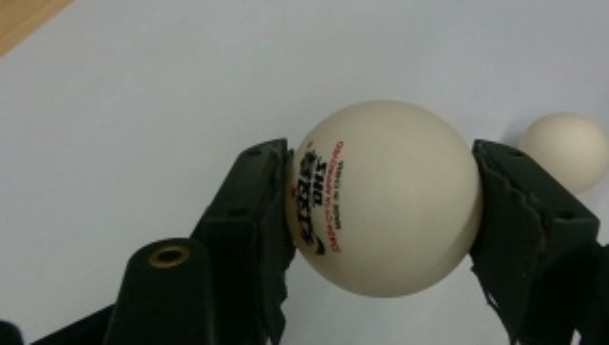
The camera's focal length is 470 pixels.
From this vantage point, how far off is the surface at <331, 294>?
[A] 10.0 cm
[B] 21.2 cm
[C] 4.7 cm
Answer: [B] 21.2 cm
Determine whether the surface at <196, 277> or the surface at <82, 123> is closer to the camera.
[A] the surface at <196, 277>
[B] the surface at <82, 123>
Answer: [A] the surface at <196, 277>
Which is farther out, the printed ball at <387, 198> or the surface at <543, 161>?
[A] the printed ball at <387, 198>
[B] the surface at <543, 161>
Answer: [B] the surface at <543, 161>
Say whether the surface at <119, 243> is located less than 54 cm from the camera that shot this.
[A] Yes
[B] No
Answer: [A] Yes
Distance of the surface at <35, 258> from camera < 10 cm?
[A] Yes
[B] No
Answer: [B] No
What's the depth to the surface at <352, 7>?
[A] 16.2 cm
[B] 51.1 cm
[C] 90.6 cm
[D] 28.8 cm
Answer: [D] 28.8 cm
